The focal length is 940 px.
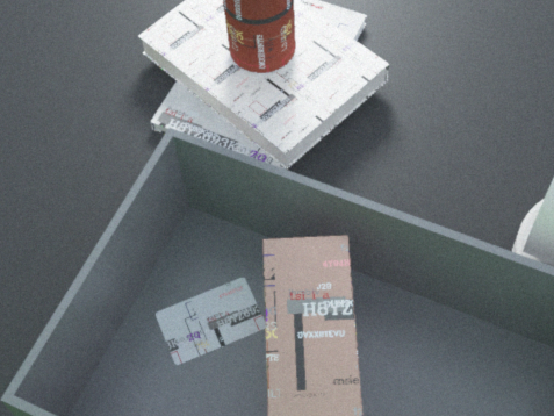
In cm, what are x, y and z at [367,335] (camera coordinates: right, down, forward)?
(7.8, 10.9, 81.6)

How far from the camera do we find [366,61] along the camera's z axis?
3.012 feet

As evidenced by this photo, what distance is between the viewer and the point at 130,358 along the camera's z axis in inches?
32.04

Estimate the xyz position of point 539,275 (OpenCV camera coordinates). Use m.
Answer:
(0.197, 0.051, 0.718)

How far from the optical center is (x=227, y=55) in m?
0.930

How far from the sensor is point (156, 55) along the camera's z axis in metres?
0.951

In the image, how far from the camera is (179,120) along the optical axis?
926 millimetres

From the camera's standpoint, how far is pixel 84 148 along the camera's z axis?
93.1 cm

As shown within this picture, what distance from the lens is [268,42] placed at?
872mm

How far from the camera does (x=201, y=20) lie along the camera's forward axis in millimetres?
954

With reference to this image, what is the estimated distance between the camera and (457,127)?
92.4 cm
